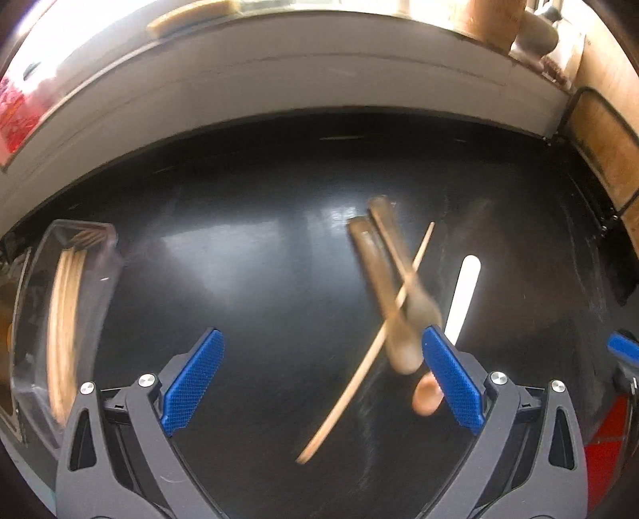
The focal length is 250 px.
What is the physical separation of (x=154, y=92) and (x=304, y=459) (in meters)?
0.406

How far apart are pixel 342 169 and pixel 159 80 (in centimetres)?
25.8

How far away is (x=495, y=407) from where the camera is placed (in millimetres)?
51

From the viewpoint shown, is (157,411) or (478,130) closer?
(157,411)

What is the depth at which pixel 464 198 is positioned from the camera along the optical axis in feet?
0.838

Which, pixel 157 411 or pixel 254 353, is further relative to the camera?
pixel 254 353

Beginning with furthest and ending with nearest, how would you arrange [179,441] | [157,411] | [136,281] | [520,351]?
1. [136,281]
2. [520,351]
3. [179,441]
4. [157,411]

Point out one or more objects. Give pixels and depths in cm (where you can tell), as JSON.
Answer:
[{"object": "tray", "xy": [60, 319]}, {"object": "counter", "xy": [260, 248], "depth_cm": 22.2}, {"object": "spoons", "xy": [377, 273], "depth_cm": 20.1}]

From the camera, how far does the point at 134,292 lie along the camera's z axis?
7.81 inches

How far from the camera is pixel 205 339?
0.325 ft

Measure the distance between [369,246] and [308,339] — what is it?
9.5 cm

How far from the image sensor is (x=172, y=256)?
21.8 centimetres

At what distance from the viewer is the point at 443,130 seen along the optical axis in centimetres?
30.5

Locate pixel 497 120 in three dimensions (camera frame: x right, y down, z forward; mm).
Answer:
(309, -241, 294)

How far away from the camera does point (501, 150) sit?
31.9 cm

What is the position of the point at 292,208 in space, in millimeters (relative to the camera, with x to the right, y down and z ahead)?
(-28, -51, 243)

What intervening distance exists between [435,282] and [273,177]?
0.202 metres

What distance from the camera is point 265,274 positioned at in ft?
0.686
